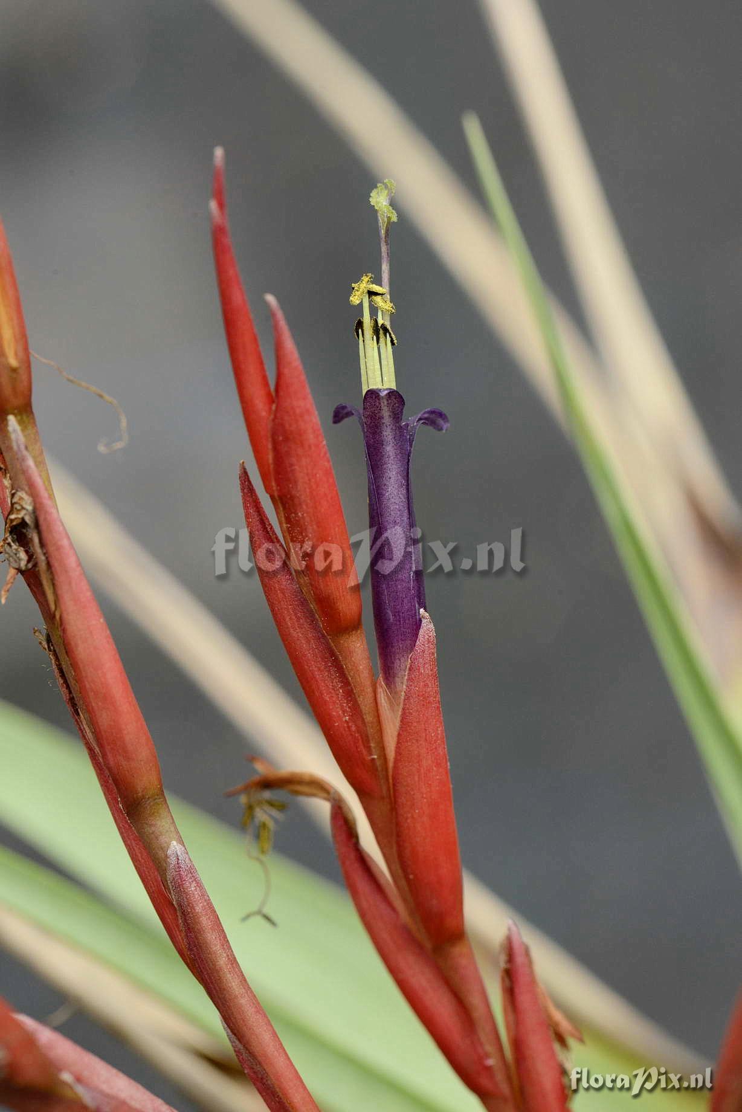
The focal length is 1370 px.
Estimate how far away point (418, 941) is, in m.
0.11
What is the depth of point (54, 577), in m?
0.09
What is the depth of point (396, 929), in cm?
11.0
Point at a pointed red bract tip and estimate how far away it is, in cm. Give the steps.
Position in the image: (92, 655)
Edges: (12, 422), (146, 802)
Apparent size = √((146 − 12)² + (802 − 422)²) = 403 px
Real size ≈ 2.7 cm
Depth = focal length × real size ÷ apparent size = 1370 × 2.7 ÷ 403 = 9.2 cm
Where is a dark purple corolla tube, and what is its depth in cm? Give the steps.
Position in the image: (393, 523)
Edges: (386, 389), (397, 685)
Apparent size = √((397 − 386)² + (685 − 389)²) = 296 px
Real size ≈ 2.3 cm
Depth = focal length × real size ÷ apparent size = 1370 × 2.3 ÷ 296 = 10.6 cm
